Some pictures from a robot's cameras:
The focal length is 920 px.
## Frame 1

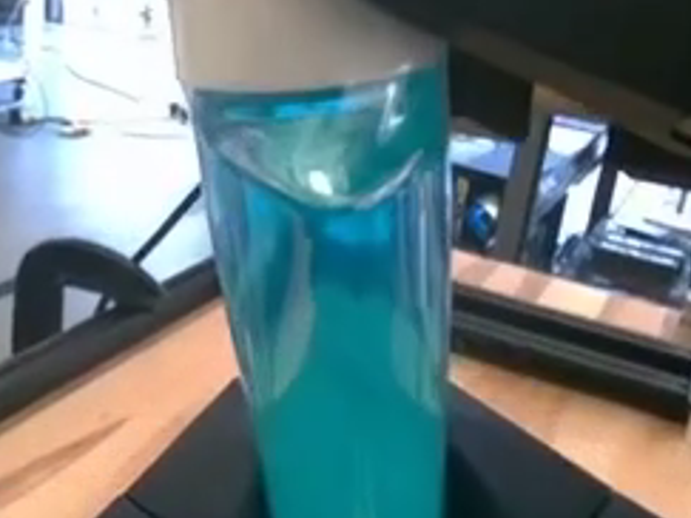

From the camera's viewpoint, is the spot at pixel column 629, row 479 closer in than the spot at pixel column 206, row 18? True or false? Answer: False
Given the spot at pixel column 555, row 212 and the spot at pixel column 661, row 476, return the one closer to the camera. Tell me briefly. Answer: The spot at pixel column 661, row 476 is the nearer one.
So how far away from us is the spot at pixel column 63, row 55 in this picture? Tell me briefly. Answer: Approximately 407cm.
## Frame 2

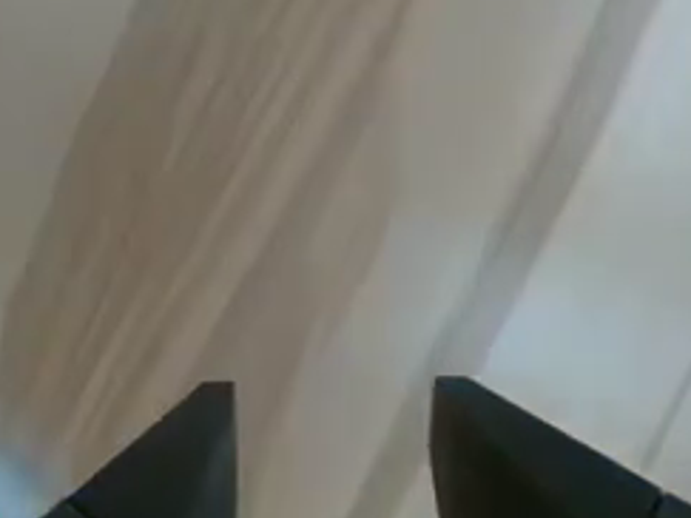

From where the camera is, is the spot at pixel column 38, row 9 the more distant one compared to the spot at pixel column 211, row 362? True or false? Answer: False
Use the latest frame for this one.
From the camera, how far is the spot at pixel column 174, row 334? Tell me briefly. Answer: The depth is 16cm.
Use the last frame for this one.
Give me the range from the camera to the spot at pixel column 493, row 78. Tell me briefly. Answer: 19cm, roughly.
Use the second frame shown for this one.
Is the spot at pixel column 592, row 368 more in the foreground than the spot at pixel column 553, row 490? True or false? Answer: False
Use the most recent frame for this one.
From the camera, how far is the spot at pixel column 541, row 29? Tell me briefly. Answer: 19cm or so.
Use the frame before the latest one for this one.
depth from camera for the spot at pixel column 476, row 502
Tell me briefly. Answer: Roughly 8cm from the viewpoint.
